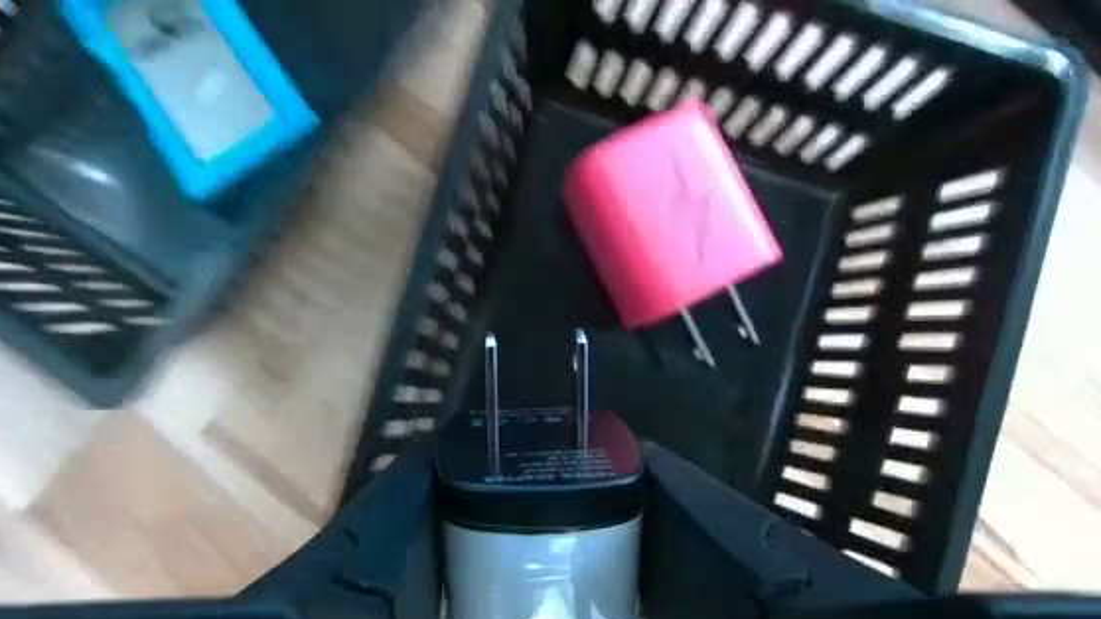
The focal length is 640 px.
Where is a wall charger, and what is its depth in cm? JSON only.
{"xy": [543, 533], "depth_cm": 8.3}
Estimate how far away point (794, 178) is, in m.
0.169
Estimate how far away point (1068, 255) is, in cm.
17.8
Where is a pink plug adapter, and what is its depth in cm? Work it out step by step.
Location: (671, 213)
Opposite edges: (602, 280), (756, 203)
Span in the image = sqrt((756 - 602)^2 + (280 - 203)^2) = 172 px
True span ≈ 3.6 cm
Depth = focal length * true span / span in the image = 640 * 3.6 / 172 = 13.4 cm
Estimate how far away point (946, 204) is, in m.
0.137
